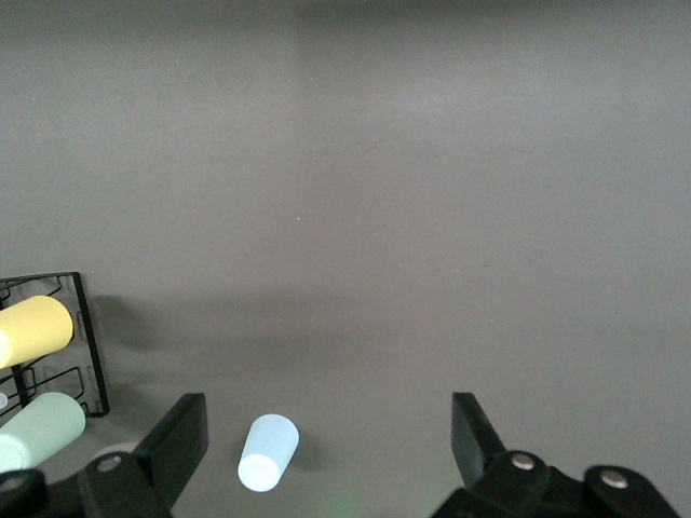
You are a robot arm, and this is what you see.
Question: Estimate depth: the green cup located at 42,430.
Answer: 50.5 cm

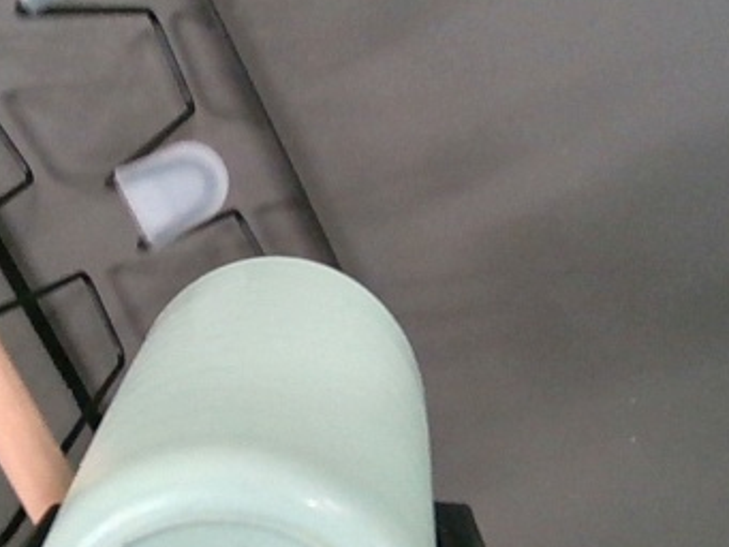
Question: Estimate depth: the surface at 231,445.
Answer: 12.0 cm

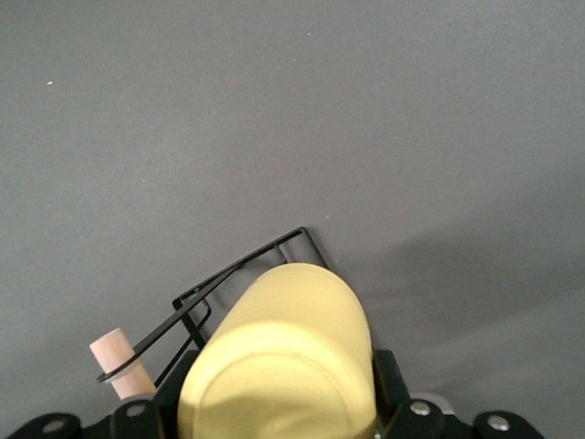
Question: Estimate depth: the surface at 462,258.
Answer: 31.4 cm

